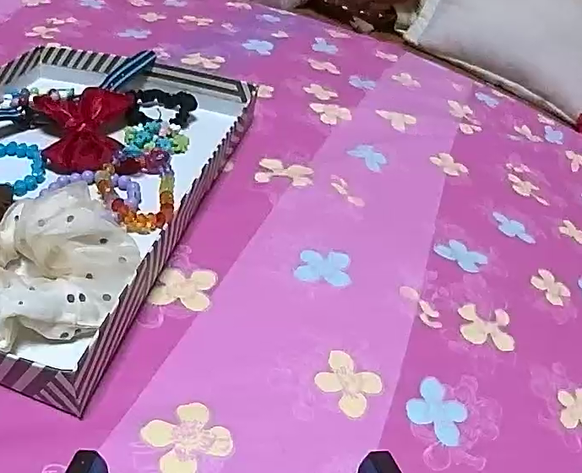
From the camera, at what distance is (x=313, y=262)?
0.341 m

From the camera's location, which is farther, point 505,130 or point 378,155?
point 505,130

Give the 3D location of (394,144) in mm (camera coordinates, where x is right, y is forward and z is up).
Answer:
(103, 508, 93)

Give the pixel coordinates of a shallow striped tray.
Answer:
[127, 281]

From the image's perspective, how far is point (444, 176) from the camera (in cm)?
48.8

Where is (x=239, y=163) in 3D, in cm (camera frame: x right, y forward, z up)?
(-4.0, 41.4, 5.9)

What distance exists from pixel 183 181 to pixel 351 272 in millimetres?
137

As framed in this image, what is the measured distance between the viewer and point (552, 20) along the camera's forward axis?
0.939 metres

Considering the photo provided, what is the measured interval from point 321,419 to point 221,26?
0.607m

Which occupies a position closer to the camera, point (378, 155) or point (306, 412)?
point (306, 412)

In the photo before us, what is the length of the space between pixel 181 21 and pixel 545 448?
67.2cm

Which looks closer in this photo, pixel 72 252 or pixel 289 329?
pixel 72 252

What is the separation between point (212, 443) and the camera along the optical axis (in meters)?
0.226

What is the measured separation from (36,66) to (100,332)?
370mm

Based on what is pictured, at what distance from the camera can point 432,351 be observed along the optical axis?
30.6cm

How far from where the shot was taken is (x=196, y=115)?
45.7 centimetres

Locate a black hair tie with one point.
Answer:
(170,101)

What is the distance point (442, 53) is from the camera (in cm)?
96.8

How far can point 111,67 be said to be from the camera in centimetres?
46.0
